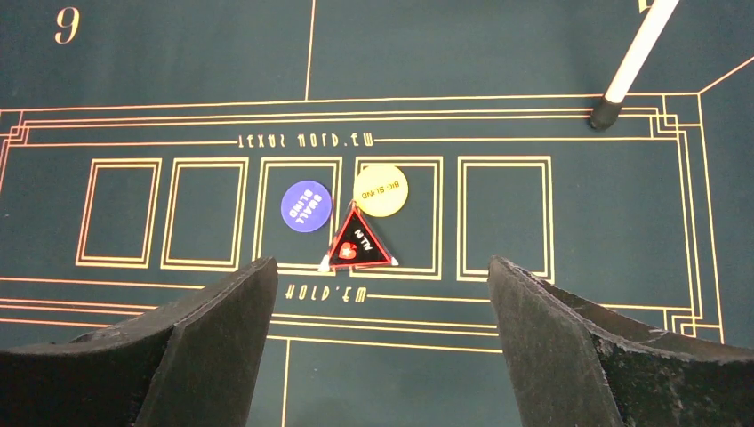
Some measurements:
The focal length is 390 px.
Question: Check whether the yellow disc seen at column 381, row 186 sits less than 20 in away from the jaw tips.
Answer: yep

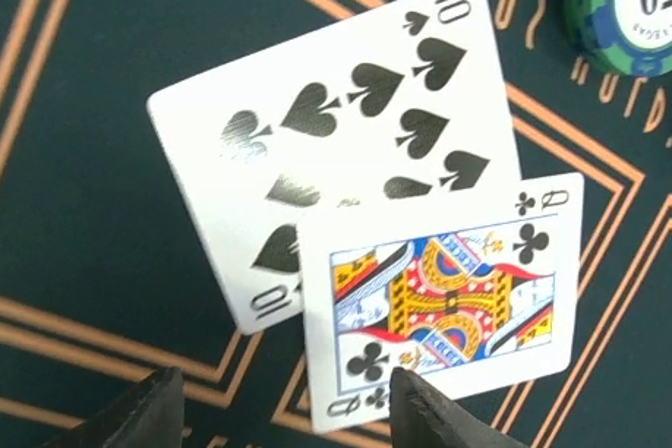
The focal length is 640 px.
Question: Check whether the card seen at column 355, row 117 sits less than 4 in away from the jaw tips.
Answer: yep

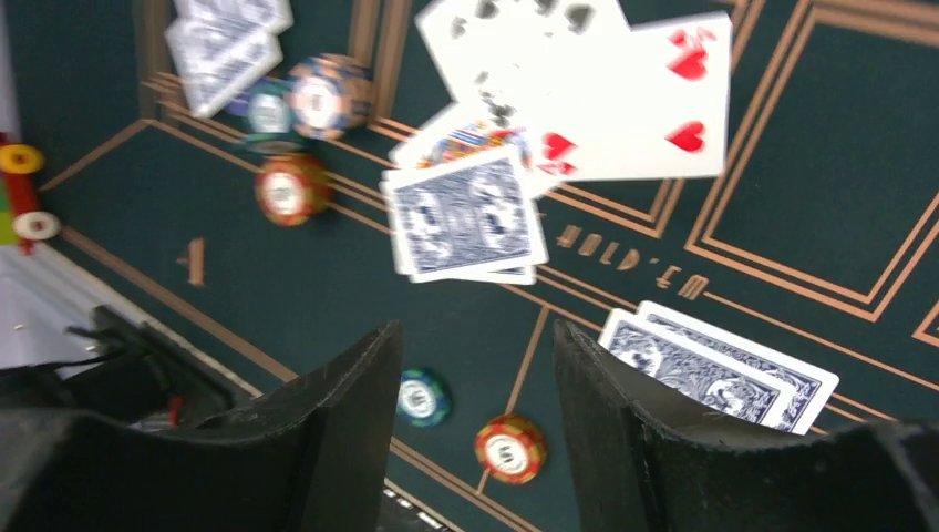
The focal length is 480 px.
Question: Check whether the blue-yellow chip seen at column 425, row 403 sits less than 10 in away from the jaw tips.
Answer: yep

